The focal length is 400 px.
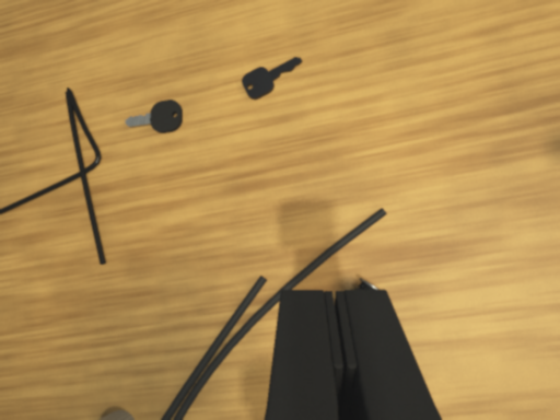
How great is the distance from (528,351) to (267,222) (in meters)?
0.163

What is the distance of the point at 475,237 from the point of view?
0.231 m

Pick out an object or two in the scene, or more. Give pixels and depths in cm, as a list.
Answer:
- key (266, 78): 27.1 cm

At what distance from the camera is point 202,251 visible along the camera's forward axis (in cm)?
26.2

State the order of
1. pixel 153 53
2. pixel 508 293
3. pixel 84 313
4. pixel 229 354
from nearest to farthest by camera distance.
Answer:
1. pixel 508 293
2. pixel 229 354
3. pixel 84 313
4. pixel 153 53

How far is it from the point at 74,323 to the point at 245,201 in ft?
0.469

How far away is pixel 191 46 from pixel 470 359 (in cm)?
27.2

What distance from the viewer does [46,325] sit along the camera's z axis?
0.904 ft

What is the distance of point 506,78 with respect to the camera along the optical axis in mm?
243

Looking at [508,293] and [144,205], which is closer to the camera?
[508,293]

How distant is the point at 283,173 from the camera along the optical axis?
0.260m

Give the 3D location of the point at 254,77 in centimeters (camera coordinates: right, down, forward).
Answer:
(-1.8, -9.1, 27.3)

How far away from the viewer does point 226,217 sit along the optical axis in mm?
263

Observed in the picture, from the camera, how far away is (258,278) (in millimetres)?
248

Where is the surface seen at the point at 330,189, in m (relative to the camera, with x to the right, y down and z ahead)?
(0.032, -0.013, 0.252)

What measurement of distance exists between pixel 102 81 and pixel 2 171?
0.103 m

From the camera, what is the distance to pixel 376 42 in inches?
10.37

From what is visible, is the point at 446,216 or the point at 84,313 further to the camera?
the point at 84,313
